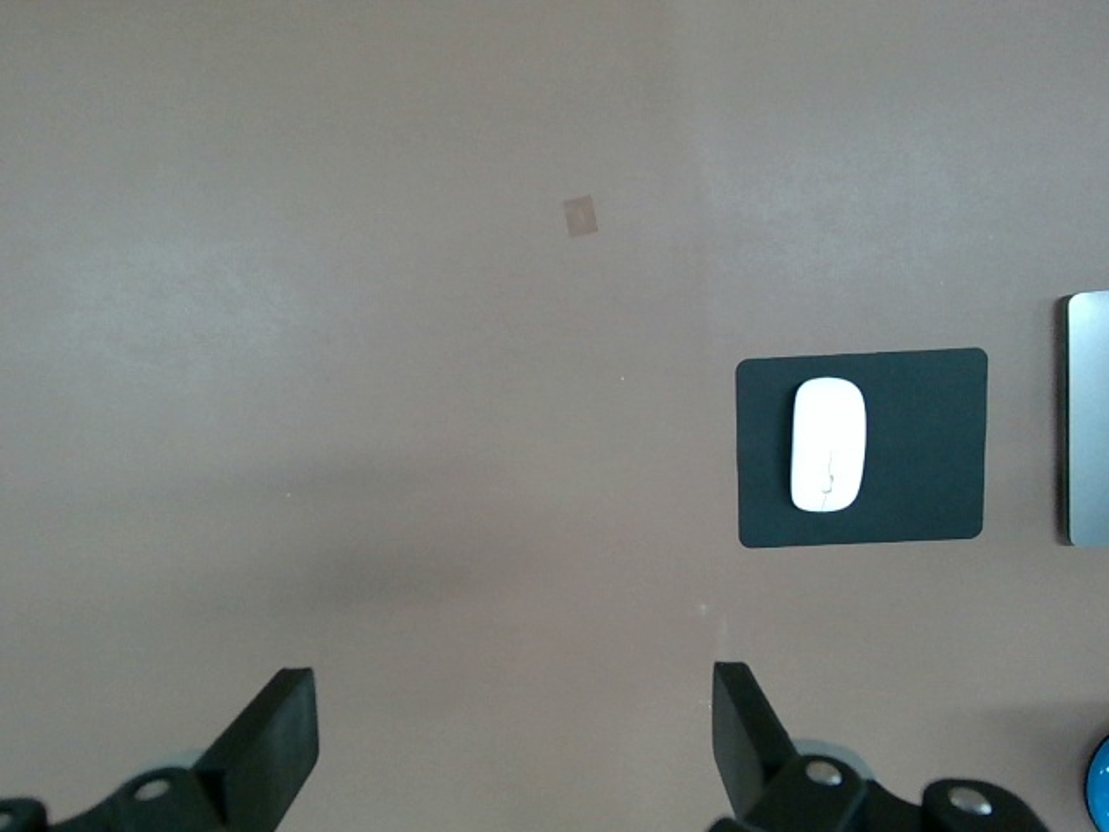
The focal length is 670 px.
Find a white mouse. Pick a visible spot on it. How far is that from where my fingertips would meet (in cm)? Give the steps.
Where the fingertips would meet: at (517, 677), depth ≈ 16.4 cm
White mouse: at (829, 408), depth ≈ 54.4 cm
Forward = object depth − fingertip depth = 54.4 − 16.4 = 38.0 cm
Right of the fingertips ≈ 22.9 cm
Down from the fingertips ≈ -7.5 cm
Distance = √(forward² + right² + down²) = √(38.0² + 22.9² + (-7.5)²) = 45.0 cm
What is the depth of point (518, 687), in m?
0.607
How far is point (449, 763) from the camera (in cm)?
62.1
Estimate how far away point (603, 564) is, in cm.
58.7
